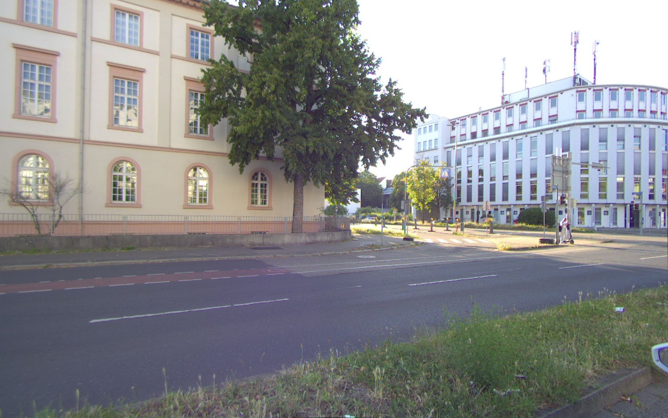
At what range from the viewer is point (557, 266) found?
10.3m

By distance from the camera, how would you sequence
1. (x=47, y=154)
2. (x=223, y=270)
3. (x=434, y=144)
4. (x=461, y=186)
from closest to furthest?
(x=223, y=270)
(x=47, y=154)
(x=461, y=186)
(x=434, y=144)

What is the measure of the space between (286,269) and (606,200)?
6019 cm

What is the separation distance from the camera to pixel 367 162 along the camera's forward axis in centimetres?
1809

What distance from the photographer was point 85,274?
8609 mm

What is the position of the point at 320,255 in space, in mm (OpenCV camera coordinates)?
(-655, 1736, 14257)

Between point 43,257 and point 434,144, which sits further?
point 434,144

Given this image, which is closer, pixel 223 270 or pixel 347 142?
pixel 223 270

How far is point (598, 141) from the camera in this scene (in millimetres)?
56876

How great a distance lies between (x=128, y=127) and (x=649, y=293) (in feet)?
67.7

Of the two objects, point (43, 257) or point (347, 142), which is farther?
point (347, 142)

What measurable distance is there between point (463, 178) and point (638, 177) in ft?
86.1

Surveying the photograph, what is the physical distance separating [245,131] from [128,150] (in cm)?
679

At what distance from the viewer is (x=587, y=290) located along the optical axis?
22.8 ft

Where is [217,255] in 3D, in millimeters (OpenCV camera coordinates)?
(-4466, 1576, 12891)

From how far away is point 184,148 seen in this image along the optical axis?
18845 mm

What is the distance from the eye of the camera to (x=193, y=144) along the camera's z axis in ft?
62.9

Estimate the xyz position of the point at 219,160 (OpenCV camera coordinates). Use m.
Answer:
(-6.75, -2.84, 19.76)

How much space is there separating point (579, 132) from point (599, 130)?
255cm

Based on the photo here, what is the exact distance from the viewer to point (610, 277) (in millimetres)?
8382

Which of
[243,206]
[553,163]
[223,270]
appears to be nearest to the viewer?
[223,270]

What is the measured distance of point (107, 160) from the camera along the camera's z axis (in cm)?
1711

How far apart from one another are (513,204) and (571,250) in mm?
51038
